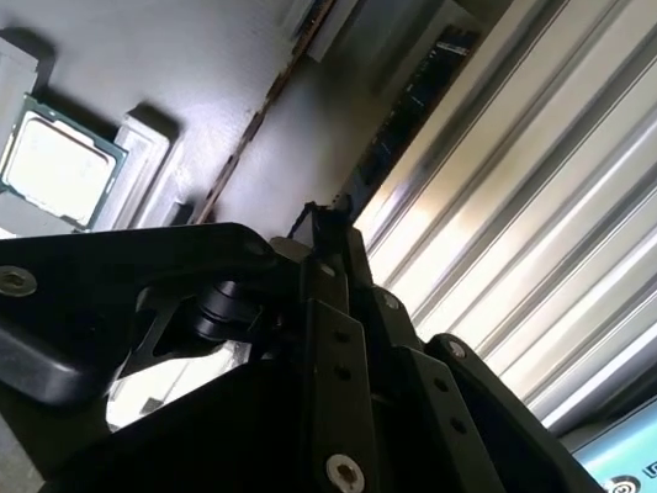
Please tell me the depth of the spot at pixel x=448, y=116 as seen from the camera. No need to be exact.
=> Around 18 centimetres.
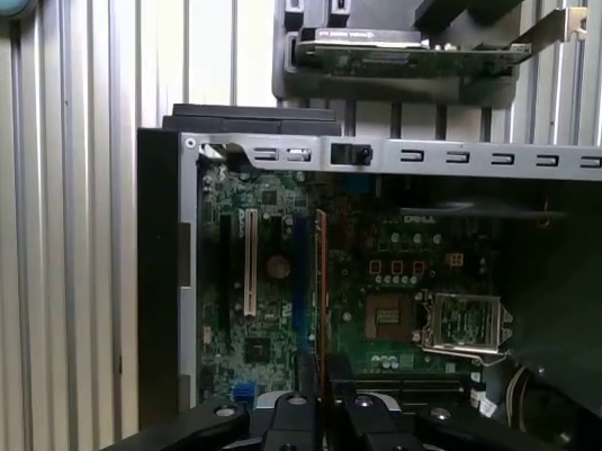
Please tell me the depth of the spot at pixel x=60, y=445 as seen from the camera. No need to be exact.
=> Around 38 centimetres.
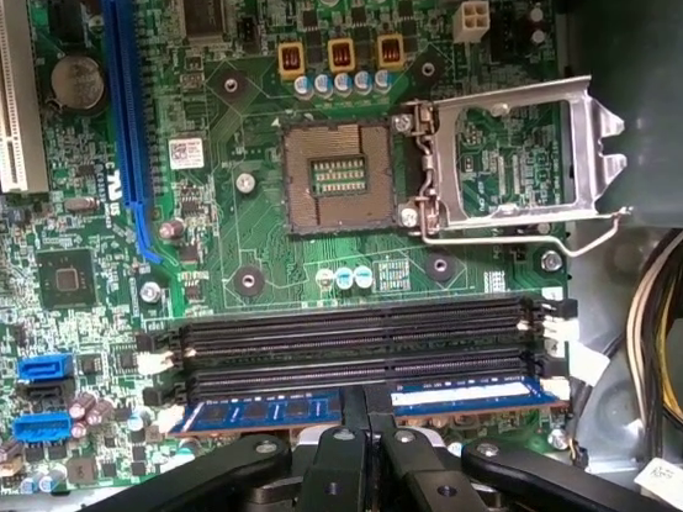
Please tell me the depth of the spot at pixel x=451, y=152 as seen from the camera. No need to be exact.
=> Around 18 centimetres.
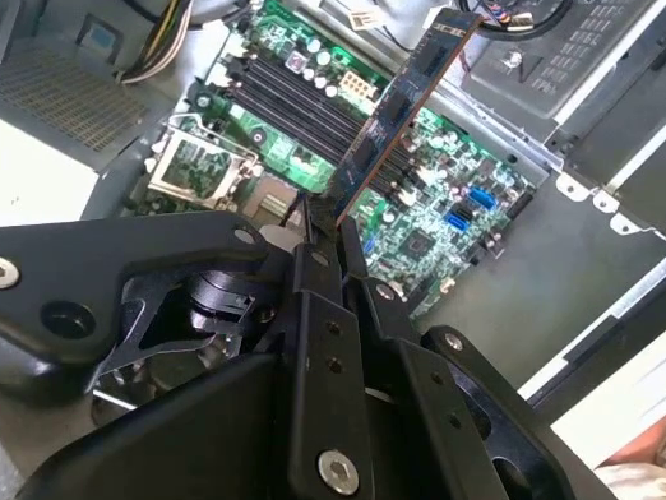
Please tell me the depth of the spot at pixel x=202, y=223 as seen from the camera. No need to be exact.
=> Around 11 centimetres.
